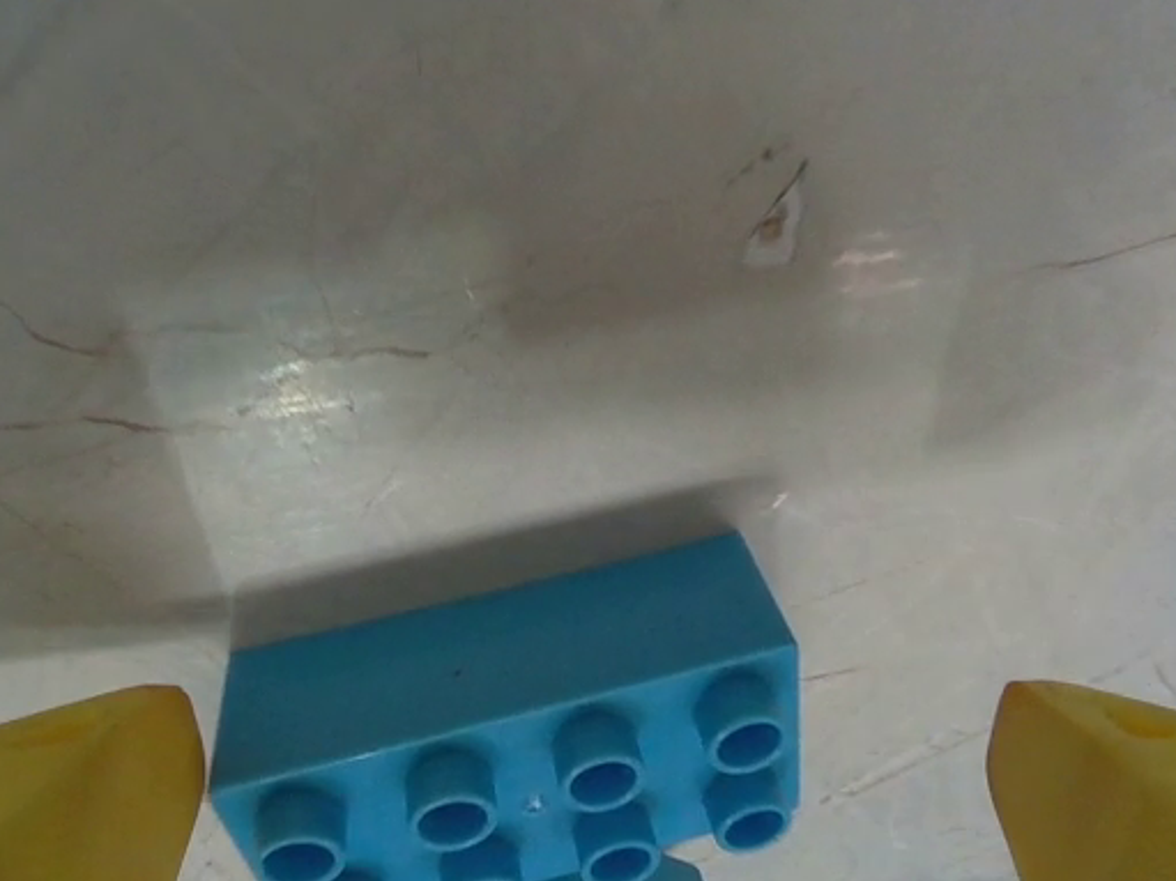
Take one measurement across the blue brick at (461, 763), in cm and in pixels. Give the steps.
Real size ≈ 6.3 cm
Edge pixels: (225, 822), (796, 680)
Size in the image = √((796 − 225)² + (822 − 680)²) = 588 px
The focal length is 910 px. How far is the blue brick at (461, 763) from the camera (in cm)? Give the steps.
Depth = focal length × real size ÷ size in the image = 910 × 6.3 ÷ 588 = 9.8 cm
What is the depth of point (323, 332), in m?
0.09
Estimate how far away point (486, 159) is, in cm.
8.2
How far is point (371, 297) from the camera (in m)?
0.09
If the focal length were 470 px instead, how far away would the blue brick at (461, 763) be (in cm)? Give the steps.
Depth = focal length × real size ÷ size in the image = 470 × 6.3 ÷ 588 = 5.0 cm
